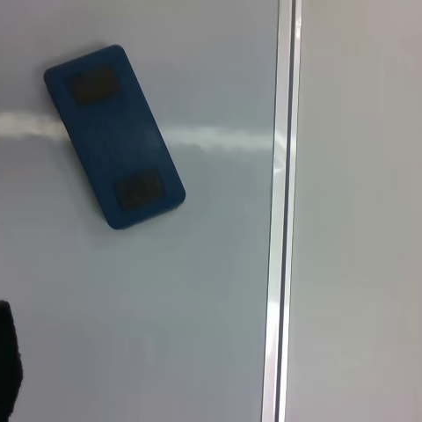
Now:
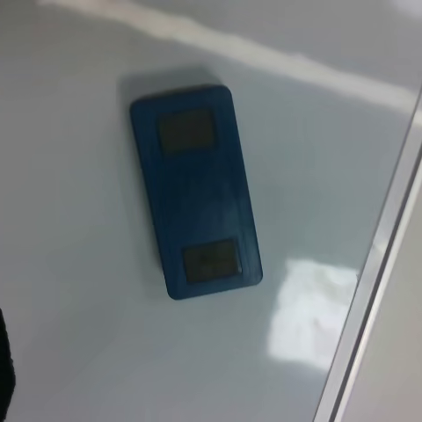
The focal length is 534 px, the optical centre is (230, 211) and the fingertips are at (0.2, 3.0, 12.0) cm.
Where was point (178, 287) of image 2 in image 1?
[117, 217]
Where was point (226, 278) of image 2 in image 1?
[155, 201]
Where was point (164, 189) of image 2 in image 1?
[87, 136]
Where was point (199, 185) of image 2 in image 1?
[114, 128]
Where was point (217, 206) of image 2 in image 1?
[134, 143]
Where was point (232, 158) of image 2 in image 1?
[136, 100]
